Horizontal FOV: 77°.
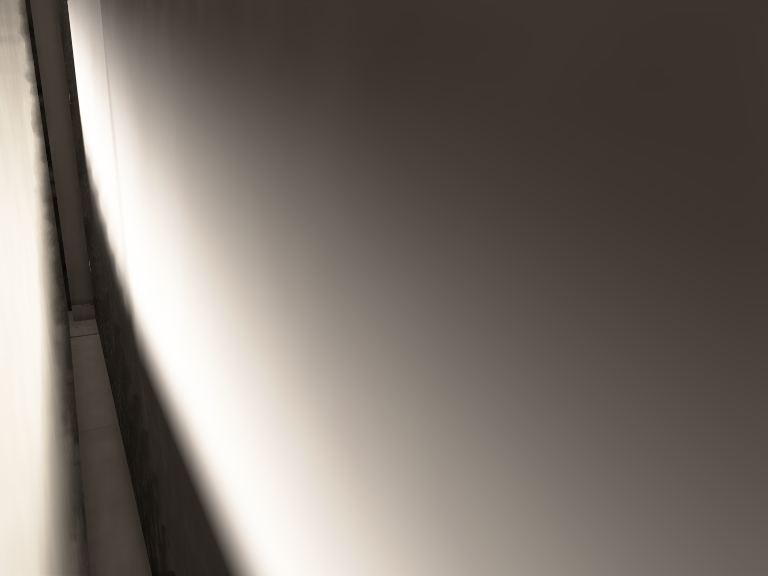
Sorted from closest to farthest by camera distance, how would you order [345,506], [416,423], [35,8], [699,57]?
[699,57], [416,423], [345,506], [35,8]

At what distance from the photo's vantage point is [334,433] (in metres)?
0.186

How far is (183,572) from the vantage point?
62.7cm

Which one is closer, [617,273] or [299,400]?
[617,273]

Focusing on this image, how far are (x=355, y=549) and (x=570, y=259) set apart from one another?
146mm

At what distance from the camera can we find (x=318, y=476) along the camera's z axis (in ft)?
0.672

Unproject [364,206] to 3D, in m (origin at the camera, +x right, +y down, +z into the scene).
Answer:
(-0.006, -0.025, 0.149)

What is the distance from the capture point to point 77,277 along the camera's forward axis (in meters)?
2.504

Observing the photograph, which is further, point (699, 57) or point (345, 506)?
point (345, 506)

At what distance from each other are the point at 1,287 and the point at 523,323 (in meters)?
0.376

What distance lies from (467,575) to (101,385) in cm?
216.5

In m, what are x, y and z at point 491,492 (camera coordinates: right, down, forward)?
(0.026, 0.049, 0.115)

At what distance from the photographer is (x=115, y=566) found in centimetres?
114.6

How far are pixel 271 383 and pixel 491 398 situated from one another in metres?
0.157

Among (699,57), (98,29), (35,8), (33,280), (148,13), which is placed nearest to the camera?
(699,57)

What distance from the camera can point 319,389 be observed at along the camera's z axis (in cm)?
19.4

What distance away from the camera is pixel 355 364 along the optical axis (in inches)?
6.52

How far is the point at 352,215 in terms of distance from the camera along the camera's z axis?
0.512ft

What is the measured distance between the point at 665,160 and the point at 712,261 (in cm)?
1.7

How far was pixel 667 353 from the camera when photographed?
0.252ft

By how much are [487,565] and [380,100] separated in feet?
0.411

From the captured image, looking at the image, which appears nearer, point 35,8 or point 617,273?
point 617,273

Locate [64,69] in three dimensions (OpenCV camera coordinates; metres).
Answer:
(-1.486, -1.016, 2.242)
